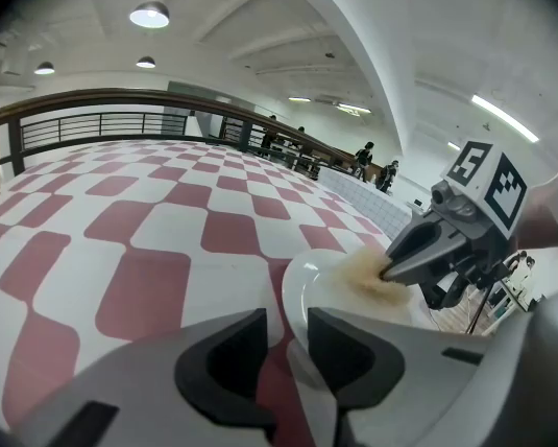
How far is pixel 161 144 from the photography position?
47.8 cm

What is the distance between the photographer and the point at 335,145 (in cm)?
528.9

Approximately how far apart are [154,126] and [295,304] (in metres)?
6.090

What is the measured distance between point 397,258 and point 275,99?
7102 millimetres

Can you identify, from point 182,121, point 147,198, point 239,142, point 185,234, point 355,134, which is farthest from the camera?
point 355,134

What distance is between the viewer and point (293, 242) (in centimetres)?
20.5

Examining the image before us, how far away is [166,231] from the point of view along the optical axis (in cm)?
14.9

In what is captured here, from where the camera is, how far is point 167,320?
0.081 metres

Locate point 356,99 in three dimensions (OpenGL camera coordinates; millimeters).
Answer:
(2356, 3911, -3920)

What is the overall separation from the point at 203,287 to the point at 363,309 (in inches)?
6.04

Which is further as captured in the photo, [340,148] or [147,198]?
[340,148]

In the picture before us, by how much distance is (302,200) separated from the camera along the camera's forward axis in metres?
0.373

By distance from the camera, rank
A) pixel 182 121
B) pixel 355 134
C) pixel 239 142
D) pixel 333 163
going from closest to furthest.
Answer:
pixel 239 142
pixel 333 163
pixel 182 121
pixel 355 134

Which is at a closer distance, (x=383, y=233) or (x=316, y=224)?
(x=316, y=224)

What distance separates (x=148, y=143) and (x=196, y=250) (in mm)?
606

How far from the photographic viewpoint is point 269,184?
1.309 feet

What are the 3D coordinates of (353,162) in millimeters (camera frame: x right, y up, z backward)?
(1136, 959, -2221)

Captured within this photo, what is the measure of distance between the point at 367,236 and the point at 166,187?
1.304 ft

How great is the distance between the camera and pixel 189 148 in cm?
51.5

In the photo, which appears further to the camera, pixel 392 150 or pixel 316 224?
pixel 392 150

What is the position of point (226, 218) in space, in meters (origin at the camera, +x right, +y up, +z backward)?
(-0.070, 0.007, -0.205)

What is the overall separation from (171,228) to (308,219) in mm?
215

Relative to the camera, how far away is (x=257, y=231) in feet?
0.661
